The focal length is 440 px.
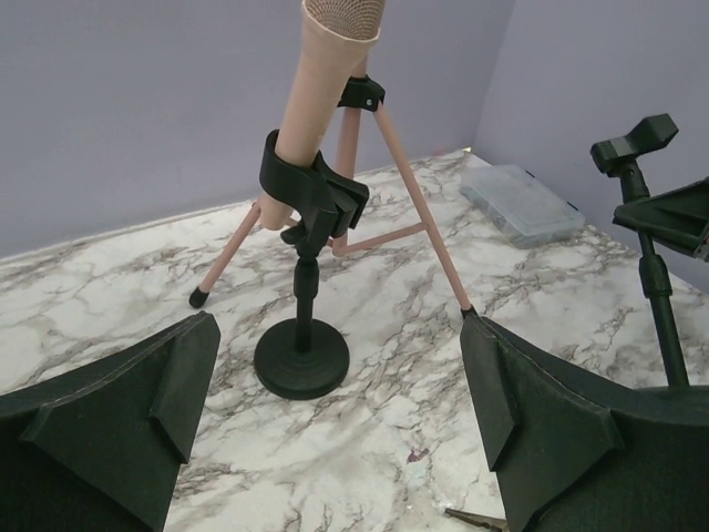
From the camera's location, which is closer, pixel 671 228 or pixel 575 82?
pixel 671 228

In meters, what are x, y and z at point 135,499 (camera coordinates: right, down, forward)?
(-0.050, 0.052, 0.097)

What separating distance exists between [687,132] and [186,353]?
32.61 inches

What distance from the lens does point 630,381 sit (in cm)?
53.8

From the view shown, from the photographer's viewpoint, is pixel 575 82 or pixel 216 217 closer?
pixel 216 217

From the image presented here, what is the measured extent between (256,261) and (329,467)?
0.320 meters

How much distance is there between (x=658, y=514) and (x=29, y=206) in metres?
0.710

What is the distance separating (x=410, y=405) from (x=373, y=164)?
546 mm

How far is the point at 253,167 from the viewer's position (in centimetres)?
73.2

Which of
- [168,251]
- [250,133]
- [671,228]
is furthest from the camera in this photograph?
[250,133]

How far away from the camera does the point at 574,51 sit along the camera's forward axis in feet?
2.552

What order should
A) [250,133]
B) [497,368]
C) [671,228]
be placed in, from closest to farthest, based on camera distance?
[497,368], [671,228], [250,133]

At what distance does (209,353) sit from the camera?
14.6 cm

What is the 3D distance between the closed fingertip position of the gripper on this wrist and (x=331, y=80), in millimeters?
195

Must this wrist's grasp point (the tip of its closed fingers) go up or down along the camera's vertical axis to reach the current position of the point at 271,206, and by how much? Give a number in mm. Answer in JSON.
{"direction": "up", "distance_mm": 75}

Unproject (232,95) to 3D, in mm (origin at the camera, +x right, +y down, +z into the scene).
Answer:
(-186, -260, 638)

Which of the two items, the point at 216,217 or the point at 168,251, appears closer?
the point at 168,251

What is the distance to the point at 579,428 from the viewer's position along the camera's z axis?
76 millimetres

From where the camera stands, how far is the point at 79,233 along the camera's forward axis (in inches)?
24.77

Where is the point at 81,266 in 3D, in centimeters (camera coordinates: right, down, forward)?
(-37.5, -0.7, 58.3)

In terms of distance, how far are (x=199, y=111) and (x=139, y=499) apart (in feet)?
2.048

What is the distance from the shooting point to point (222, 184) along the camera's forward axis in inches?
28.23

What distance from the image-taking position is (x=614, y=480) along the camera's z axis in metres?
0.066

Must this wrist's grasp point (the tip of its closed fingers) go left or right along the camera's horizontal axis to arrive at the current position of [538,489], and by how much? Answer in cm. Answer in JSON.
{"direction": "right", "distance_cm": 4.6}

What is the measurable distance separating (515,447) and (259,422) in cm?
38.1

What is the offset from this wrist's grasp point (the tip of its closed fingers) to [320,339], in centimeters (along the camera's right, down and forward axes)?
(-3.7, 6.2, 36.4)

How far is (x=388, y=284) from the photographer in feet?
2.054
